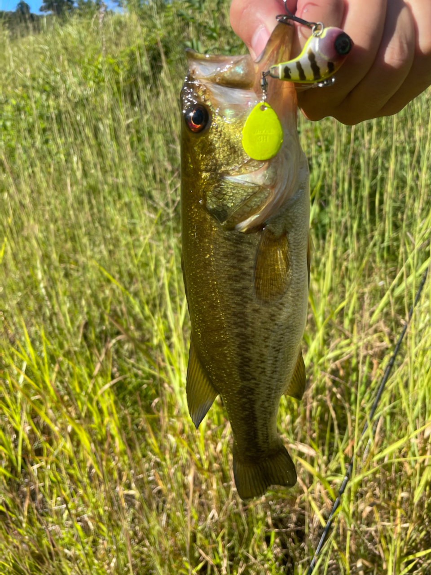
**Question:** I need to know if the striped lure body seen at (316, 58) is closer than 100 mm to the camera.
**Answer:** No.

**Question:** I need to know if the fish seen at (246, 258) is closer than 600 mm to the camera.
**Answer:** Yes.

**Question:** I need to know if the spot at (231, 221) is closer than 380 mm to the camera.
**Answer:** Yes.

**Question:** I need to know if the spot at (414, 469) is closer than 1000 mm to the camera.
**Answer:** Yes.

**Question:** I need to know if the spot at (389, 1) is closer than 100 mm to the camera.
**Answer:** No.

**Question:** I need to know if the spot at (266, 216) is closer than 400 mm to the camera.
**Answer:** Yes.

